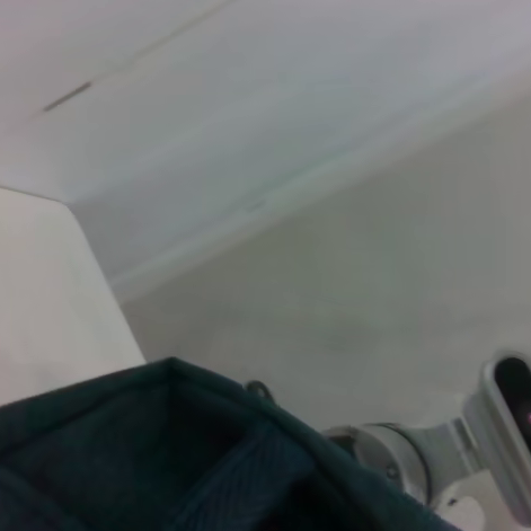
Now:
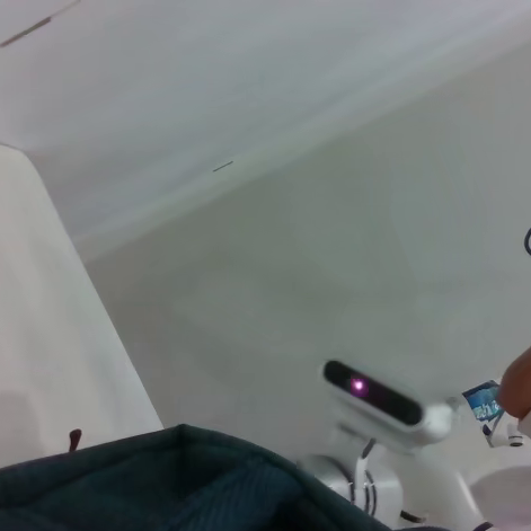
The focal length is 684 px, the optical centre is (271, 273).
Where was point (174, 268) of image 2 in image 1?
[208, 308]
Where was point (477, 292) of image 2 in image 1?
[513, 330]
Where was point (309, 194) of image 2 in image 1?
[341, 233]
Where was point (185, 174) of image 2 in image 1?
[219, 217]
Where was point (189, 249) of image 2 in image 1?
[223, 289]
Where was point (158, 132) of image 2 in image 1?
[192, 179]
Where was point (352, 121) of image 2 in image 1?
[382, 161]
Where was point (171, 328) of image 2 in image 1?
[206, 367]
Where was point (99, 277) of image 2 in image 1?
[135, 317]
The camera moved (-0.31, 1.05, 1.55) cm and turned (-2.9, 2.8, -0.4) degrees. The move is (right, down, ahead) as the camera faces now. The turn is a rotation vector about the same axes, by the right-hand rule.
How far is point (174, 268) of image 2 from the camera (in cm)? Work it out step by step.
Same point in image 1: (208, 308)
Lens distortion: small
With the camera's turn undone = (208, 308) rotated by (2.9, -2.8, 0.4) degrees = (174, 273)
Parallax in y = 273 - 268 = 5 px, too small to triangulate
Depth ≈ 161.1 cm
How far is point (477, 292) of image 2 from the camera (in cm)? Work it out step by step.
Same point in image 1: (513, 330)
Lens distortion: small
With the camera's turn undone = (513, 330) rotated by (2.9, -2.8, 0.4) degrees = (475, 296)
Parallax in y = 296 - 292 = 4 px, too small to triangulate
Depth ≈ 157.2 cm
